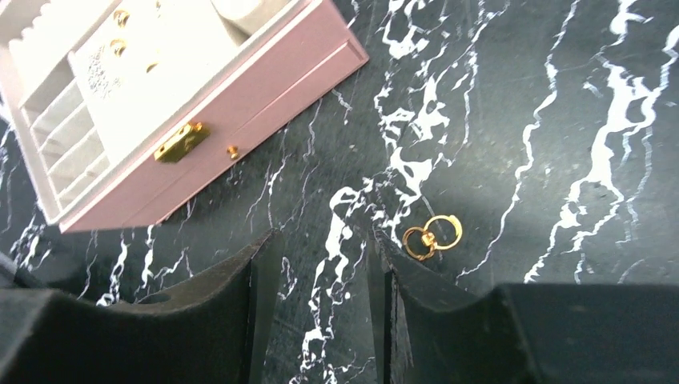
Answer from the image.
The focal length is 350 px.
Prompt: Would the tool's pointing direction hit within 41 millimeters of the box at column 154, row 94? (yes/no)
Response: no

Prompt: In this picture, how far from the camera is the box? No need to be exact.
Response: 203 millimeters

